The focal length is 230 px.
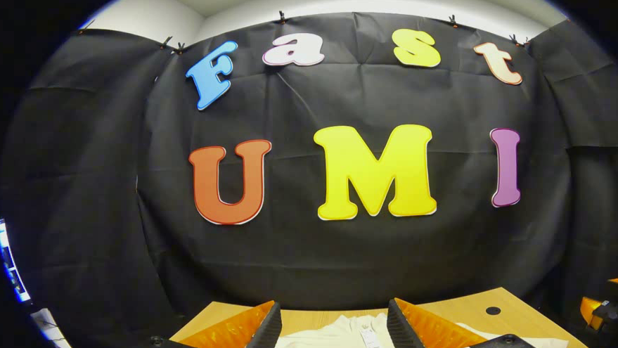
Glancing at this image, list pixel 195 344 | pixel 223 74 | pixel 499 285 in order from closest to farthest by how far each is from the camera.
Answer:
pixel 195 344 → pixel 499 285 → pixel 223 74

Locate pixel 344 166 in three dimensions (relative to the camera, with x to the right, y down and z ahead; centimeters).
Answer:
(10.0, -2.4, 62.8)

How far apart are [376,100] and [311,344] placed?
0.819 meters

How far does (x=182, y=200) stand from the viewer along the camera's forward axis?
0.728m

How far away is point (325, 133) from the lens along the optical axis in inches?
25.72

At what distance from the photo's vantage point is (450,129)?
0.594m

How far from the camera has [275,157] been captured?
0.686 m

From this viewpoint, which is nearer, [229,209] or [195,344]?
[195,344]

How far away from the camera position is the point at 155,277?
0.692 m

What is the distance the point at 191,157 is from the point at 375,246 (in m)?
0.718

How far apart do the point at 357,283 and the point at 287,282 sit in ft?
0.723

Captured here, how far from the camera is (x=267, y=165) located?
68.9 cm

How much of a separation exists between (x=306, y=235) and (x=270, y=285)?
0.235 m

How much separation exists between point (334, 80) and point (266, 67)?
0.272 m

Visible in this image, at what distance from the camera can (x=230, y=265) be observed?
0.669 m

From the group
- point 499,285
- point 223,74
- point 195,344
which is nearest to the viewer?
point 195,344

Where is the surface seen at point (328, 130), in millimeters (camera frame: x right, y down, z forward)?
(55, -147, 653)

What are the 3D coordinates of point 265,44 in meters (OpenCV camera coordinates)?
(-0.196, -0.613, 0.775)

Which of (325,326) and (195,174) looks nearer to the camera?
(325,326)

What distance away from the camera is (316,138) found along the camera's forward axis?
0.657 metres

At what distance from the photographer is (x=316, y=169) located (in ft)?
2.127

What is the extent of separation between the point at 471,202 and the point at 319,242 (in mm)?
491
